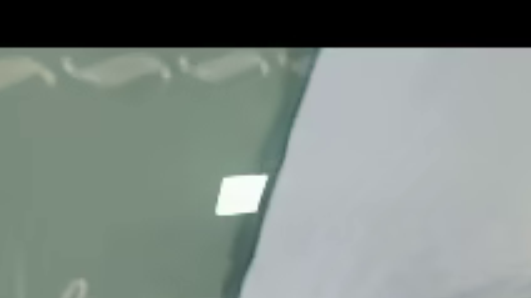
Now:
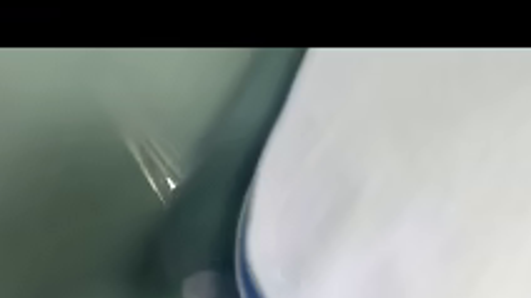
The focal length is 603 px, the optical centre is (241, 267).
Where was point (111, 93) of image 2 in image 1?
[168, 168]
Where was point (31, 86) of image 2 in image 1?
[132, 173]
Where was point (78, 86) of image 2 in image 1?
[152, 169]
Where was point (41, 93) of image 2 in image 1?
[137, 175]
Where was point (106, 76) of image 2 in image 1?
[163, 162]
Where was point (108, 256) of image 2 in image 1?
[190, 244]
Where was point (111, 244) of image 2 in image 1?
[189, 238]
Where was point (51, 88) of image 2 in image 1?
[140, 172]
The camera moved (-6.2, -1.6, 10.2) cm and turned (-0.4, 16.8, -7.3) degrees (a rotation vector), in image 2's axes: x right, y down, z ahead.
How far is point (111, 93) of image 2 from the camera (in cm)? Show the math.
In image 1: (168, 168)
Lens distortion: small
Corrected for the turn = (168, 168) rotated by (0.4, -16.8, 7.3) degrees = (-8, 134)
Parallax in x = -8 - 111 = -119 px
Pixels from centre = -8 - 241 = -249 px
Depth = (focal length * move right - pixels from centre * move ahead) / parallax = (603 * (-6.2) - (-249) * 10.2) / (-119) = (-3738.6 - (-2539.8)) / (-119) = -1198.8 / (-119) = 10.1 cm
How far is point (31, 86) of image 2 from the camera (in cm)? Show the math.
In image 1: (132, 173)
Lens distortion: small
Corrected for the turn = (132, 173) rotated by (0.4, -16.8, 7.3) degrees = (-51, 132)
Parallax in x = -51 - 31 = -82 px
Pixels from centre = -51 - 241 = -292 px
Depth = (focal length * move right - pixels from centre * move ahead) / parallax = (603 * (-6.2) - (-292) * 10.2) / (-82) = (-3738.6 - (-2978.4)) / (-82) = -760.2 / (-82) = 9.3 cm
